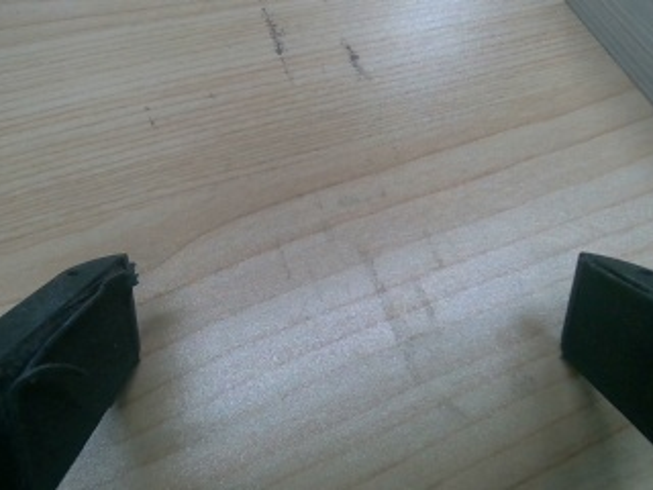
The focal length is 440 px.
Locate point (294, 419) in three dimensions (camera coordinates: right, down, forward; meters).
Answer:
(-0.007, 0.036, 0.090)

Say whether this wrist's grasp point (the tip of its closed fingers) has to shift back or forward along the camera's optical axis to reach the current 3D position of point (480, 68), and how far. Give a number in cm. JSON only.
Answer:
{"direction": "forward", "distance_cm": 2.3}

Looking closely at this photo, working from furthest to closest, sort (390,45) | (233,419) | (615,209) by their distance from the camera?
(390,45), (615,209), (233,419)

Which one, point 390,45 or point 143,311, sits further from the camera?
point 390,45

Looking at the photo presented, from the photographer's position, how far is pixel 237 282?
4.04 inches

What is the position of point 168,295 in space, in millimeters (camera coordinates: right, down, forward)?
(-37, 12, 100)

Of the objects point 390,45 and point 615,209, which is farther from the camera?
point 390,45

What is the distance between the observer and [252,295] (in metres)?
0.101

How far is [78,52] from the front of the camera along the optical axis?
0.133 metres

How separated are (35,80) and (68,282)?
91 mm

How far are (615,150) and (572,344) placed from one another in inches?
2.41

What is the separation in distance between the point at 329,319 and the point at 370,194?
1.37 inches

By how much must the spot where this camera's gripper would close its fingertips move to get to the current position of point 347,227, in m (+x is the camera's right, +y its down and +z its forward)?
(0.001, -0.011, -0.003)

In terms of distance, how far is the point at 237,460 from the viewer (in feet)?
0.283

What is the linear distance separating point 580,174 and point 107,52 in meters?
0.142

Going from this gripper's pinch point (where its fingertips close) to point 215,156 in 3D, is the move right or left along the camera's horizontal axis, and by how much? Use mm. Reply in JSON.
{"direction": "left", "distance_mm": 34}

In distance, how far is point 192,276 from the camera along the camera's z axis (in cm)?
10.3

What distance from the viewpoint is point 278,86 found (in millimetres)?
130

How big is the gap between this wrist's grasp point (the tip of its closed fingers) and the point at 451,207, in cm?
3.2

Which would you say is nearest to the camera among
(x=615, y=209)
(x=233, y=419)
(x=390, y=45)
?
(x=233, y=419)

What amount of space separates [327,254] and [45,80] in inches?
4.00

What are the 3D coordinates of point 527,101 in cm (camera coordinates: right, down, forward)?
(5.8, -4.2, 13.1)

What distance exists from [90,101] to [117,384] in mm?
88

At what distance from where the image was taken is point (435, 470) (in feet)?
0.287

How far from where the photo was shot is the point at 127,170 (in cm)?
11.5

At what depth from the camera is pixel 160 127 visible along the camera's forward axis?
0.121 metres

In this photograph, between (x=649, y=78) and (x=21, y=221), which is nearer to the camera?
(x=21, y=221)
